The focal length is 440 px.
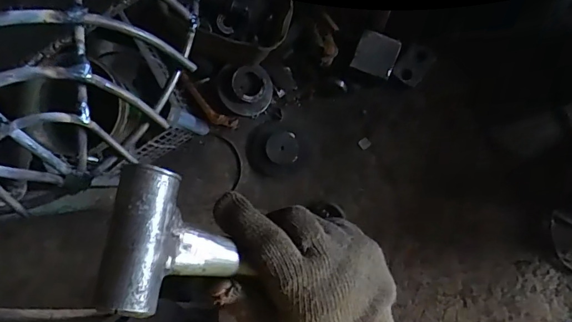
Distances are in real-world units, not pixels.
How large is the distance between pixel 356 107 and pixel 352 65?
12.2 cm

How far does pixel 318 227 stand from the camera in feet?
0.894

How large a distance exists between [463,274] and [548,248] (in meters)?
0.212

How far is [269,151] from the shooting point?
1.127 m

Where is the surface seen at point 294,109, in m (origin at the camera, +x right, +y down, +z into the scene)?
(0.022, -0.130, 1.120)

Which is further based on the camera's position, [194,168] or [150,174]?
[194,168]

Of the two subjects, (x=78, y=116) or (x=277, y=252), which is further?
(x=277, y=252)

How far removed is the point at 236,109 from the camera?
1036mm

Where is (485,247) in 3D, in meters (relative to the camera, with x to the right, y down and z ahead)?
(0.505, 0.221, 1.123)

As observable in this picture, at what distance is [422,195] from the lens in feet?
3.696

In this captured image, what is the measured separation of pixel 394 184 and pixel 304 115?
293 mm

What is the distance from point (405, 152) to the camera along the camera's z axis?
1.138 meters

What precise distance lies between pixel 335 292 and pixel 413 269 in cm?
91.9

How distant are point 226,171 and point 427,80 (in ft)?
1.838

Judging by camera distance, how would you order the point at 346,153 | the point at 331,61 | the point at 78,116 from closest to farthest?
the point at 78,116, the point at 331,61, the point at 346,153

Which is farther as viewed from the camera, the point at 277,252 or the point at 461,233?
the point at 461,233

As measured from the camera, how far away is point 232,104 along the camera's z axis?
1.028 m

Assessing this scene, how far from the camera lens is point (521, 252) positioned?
111.6cm

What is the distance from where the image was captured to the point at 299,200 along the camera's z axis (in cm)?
114.3

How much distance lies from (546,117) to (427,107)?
27.7 centimetres

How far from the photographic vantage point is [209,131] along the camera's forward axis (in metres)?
1.172

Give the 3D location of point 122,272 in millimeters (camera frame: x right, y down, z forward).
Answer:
(-76, 52, 207)

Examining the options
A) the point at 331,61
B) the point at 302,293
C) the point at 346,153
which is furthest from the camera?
the point at 346,153
